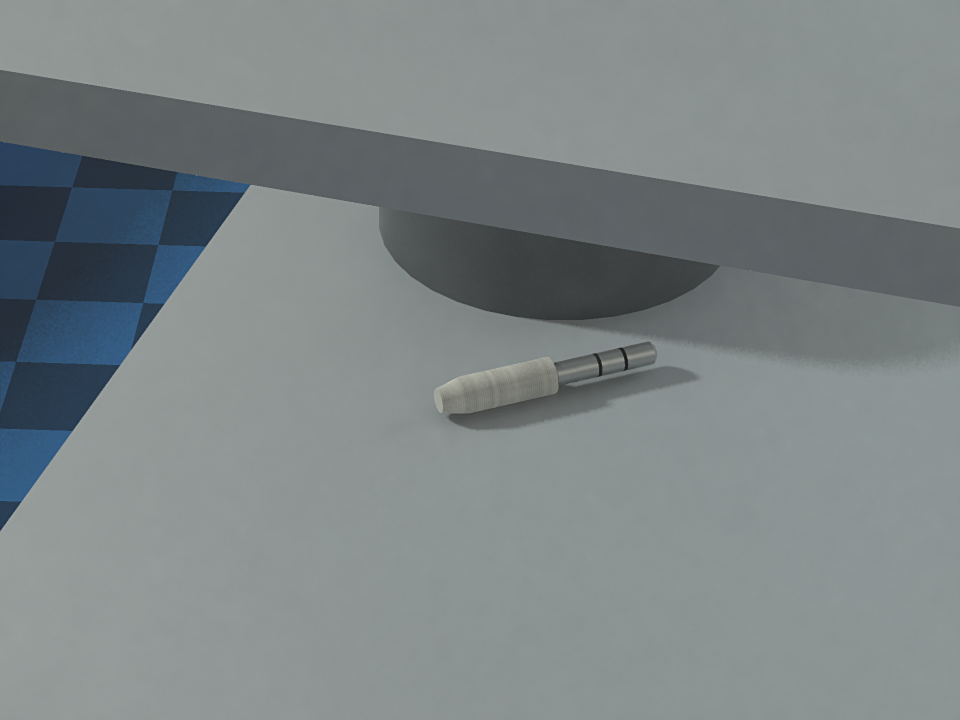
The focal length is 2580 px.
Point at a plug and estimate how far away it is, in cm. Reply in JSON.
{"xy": [535, 378], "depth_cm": 67.6}
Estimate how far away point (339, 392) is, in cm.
68.4
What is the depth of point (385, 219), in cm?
73.7
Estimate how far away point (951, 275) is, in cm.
41.9
